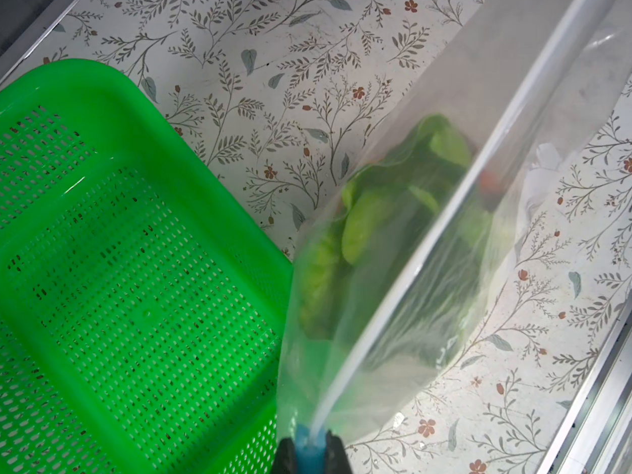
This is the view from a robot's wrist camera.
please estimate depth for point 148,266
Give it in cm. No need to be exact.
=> 35 centimetres.
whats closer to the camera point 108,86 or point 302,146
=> Point 108,86.
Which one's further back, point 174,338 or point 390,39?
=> Point 390,39.
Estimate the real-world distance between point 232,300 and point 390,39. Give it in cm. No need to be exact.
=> 34 centimetres.
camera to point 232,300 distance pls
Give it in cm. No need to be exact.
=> 35 centimetres.
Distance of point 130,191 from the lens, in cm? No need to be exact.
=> 37 centimetres.
